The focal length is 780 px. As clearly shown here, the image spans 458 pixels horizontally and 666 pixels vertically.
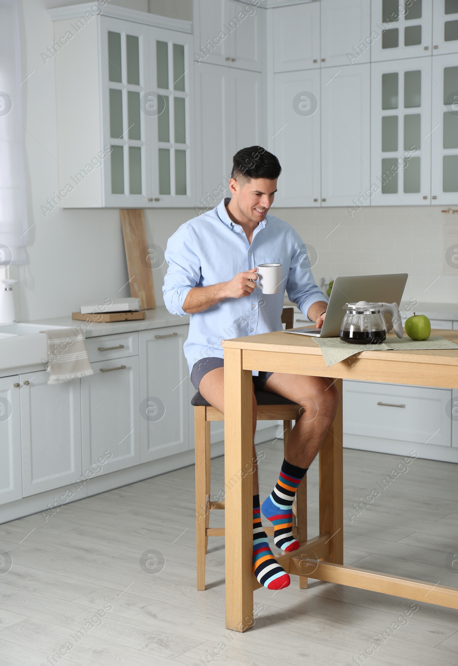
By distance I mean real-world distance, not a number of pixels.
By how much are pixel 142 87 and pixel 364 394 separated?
7.18 ft

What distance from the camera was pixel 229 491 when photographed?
2422 mm

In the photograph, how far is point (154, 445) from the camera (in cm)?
421

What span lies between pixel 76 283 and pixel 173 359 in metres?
0.71

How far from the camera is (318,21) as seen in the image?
4934 millimetres

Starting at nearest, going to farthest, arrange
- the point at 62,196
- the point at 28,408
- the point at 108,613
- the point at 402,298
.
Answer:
the point at 108,613, the point at 28,408, the point at 62,196, the point at 402,298

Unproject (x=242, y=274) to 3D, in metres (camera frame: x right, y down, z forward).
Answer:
(0.04, -0.18, 2.44)

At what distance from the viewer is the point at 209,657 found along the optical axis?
2.32 m

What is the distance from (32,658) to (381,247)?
11.8 feet

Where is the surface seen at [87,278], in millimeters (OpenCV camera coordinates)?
(-815, -315, 4496)

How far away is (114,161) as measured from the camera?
163 inches

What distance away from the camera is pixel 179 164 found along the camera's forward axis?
4582 mm

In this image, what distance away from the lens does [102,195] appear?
162 inches

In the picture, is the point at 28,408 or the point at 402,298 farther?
the point at 402,298

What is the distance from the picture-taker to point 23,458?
354 cm

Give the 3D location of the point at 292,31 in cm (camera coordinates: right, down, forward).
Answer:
(41, -196, 505)

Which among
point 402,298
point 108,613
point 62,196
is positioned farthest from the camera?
point 402,298

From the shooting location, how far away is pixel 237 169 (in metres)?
2.71

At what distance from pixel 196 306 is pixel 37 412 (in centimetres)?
129

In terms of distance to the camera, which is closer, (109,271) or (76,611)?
(76,611)

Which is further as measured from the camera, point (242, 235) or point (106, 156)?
point (106, 156)

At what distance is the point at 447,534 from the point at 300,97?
2.99m

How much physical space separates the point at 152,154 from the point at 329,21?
1.52 m
